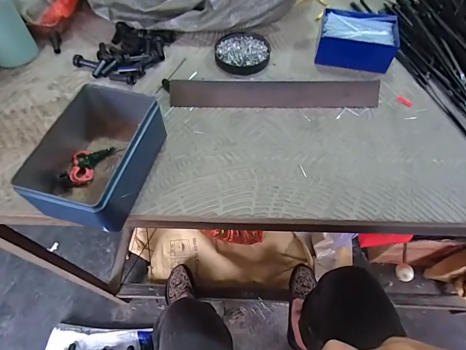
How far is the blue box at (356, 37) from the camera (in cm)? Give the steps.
Opposite edges: (320, 34), (399, 45)
Real span ~ 12.1 cm
Span in pixels = sqrt((399 - 320)**2 + (45 - 34)**2) = 80 px
Focal length ~ 300 px
Distance = focal length * real span / span in pixels = 300 * 12.1 / 80 = 45.4 cm
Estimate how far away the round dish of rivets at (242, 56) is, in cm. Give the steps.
Opposite edges: (214, 53), (270, 53)
Real span ~ 8.7 cm
Span in pixels = 270 - 214 = 56 px
Distance = focal length * real span / span in pixels = 300 * 8.7 / 56 = 46.6 cm
